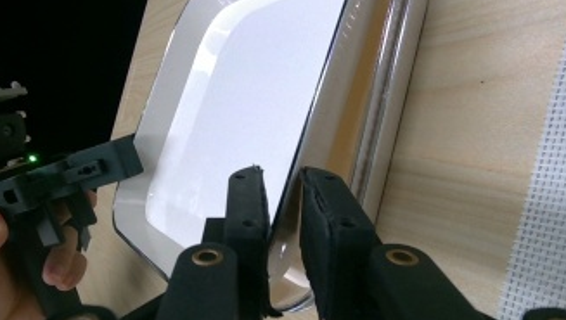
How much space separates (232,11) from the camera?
0.223 meters

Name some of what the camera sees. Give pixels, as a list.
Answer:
- tray (255, 87)

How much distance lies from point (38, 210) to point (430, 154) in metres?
0.213

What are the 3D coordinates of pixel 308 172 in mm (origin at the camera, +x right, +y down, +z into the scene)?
(6, 3, 96)

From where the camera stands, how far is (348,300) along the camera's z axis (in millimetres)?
74

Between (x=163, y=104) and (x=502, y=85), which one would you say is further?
(x=163, y=104)

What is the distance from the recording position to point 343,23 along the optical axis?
0.335 feet

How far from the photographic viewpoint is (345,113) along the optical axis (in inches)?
4.26

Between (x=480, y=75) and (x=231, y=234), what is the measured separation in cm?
9.6

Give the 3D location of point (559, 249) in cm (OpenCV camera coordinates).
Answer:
(6.7, 2.2, 9.7)

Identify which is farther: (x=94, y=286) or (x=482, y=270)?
(x=94, y=286)

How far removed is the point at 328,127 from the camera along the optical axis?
10.2cm

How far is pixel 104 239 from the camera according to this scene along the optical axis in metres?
0.407

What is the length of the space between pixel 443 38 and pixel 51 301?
0.272m

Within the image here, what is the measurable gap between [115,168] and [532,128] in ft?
0.622

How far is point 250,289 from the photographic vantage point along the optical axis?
0.240ft

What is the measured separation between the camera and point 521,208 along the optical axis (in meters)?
0.105
